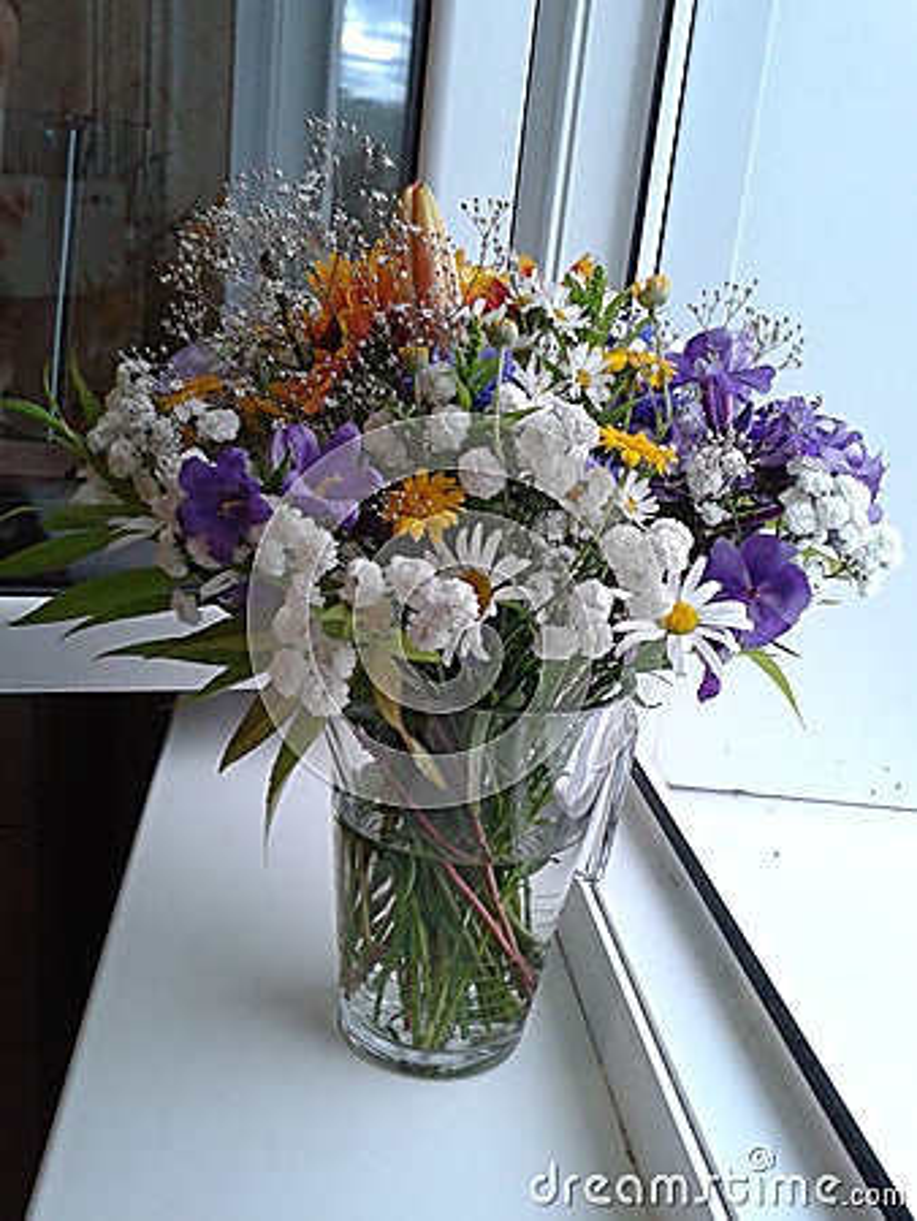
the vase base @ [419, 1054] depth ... 1141 mm
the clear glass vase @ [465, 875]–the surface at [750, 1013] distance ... 219 mm
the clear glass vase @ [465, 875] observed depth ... 1075 mm
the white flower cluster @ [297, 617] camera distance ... 934 mm
